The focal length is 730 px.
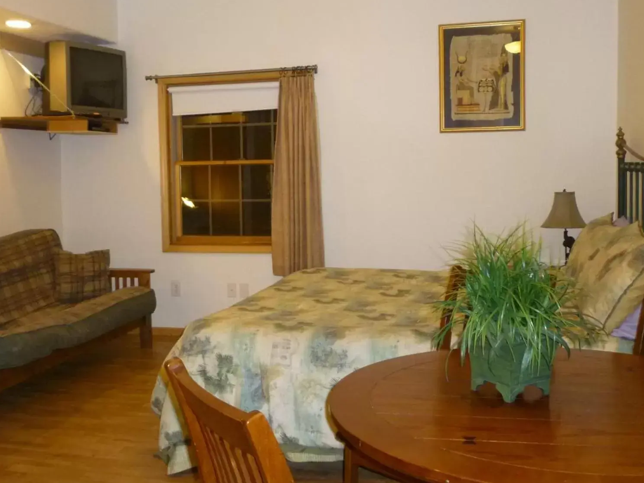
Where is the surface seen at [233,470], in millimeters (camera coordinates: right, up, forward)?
(-148, -381, 1219)

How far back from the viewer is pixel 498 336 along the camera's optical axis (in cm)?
169

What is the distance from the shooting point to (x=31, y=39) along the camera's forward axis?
17.3ft

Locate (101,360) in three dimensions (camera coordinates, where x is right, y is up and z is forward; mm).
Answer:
(-1539, -828, 5039)

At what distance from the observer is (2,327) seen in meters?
4.26

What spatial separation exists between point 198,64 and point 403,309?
3.03 m

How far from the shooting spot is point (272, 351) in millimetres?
2987

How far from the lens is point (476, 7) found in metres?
5.14

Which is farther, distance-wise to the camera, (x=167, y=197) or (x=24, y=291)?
(x=167, y=197)

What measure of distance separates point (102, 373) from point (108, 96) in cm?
209

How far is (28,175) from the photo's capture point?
17.9 ft

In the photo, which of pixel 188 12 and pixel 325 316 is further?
pixel 188 12

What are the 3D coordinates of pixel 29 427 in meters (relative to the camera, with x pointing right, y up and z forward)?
(-1.50, -0.95, 3.69)

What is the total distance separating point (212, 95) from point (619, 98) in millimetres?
2888

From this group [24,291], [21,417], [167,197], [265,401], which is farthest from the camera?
[167,197]

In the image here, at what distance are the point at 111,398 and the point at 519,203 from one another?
303cm

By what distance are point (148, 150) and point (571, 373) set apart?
14.5 ft

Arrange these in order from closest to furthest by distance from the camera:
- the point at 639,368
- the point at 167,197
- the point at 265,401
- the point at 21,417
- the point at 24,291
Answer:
the point at 639,368, the point at 265,401, the point at 21,417, the point at 24,291, the point at 167,197

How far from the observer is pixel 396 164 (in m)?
5.35

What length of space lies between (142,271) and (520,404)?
400 centimetres

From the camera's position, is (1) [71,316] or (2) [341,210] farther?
(2) [341,210]

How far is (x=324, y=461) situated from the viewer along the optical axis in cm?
298

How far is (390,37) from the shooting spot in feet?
17.3
